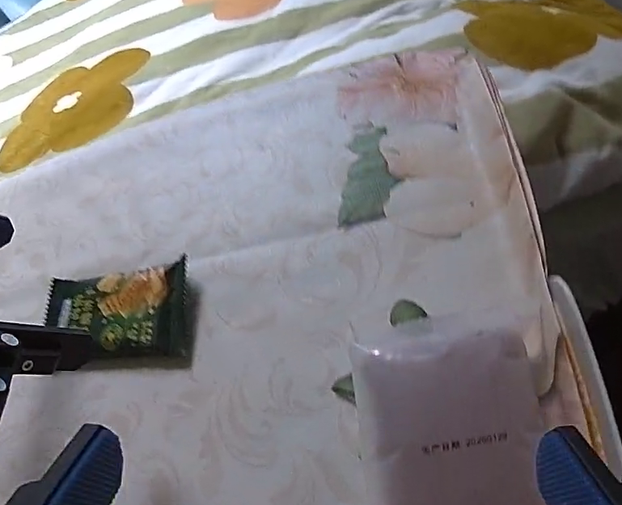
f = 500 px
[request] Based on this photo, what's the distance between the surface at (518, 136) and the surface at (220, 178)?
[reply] Roughly 25.8 cm
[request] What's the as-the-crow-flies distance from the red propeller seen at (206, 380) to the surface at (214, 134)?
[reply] I can't find the red propeller in this picture.
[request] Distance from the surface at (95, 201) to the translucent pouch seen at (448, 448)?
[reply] Roughly 23.3 cm
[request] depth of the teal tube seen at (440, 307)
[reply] I can't find the teal tube in this picture.
